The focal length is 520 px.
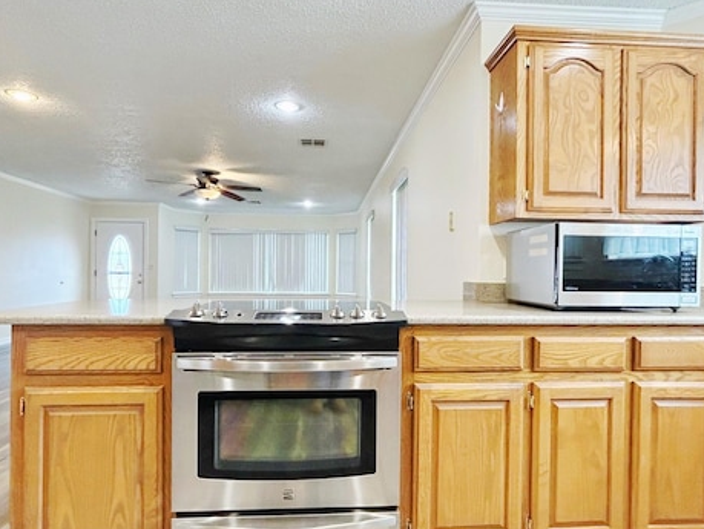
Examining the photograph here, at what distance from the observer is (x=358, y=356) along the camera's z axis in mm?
1713

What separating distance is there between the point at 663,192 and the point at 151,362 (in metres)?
2.08

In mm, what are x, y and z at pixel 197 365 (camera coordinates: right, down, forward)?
(-494, 323, 1661)

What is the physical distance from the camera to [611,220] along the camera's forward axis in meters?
2.16

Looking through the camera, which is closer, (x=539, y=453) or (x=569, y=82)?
(x=539, y=453)

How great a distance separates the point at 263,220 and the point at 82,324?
28.1 feet

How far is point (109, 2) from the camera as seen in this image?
2484mm

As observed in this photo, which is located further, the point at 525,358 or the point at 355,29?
the point at 355,29

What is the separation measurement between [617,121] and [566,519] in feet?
5.06

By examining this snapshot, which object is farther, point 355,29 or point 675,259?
point 355,29

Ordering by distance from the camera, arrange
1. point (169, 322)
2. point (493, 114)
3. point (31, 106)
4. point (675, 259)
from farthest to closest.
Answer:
point (31, 106), point (493, 114), point (675, 259), point (169, 322)

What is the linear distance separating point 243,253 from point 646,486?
8.92 meters

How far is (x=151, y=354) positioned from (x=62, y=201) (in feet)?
24.9

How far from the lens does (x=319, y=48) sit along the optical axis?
297 centimetres

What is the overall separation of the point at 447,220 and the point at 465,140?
50cm

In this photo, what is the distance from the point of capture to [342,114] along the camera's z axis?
13.5 ft

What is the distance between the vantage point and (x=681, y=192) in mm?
2158

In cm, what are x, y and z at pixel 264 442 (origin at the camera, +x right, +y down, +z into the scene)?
(-29, 59, 173)

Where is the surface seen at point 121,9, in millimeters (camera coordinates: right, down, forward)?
(-1110, -1226, 2553)

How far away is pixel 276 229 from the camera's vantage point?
10.2 metres

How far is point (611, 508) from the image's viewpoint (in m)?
1.84

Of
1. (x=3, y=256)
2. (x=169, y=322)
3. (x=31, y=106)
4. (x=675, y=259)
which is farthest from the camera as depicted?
(x=3, y=256)

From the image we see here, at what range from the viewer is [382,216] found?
6172mm
